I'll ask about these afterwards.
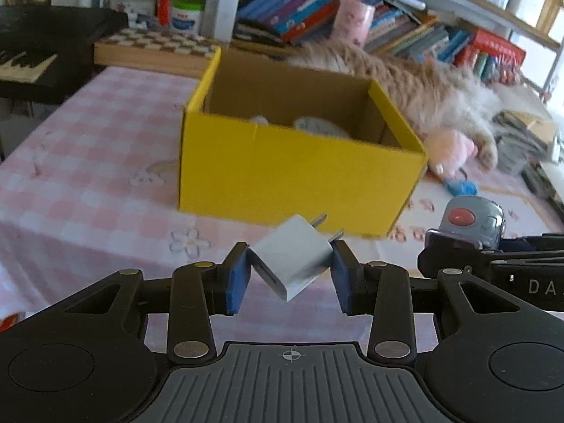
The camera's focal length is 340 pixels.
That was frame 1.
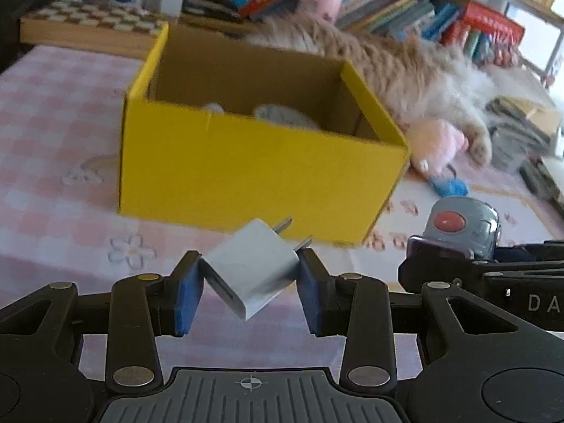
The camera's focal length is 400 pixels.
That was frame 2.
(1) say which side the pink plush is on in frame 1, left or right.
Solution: right
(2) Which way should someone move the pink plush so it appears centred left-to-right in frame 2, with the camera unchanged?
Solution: left
